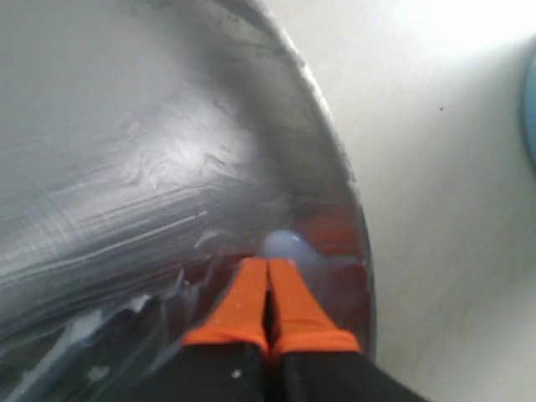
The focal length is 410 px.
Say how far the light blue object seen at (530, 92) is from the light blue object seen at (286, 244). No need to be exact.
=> 12 cm
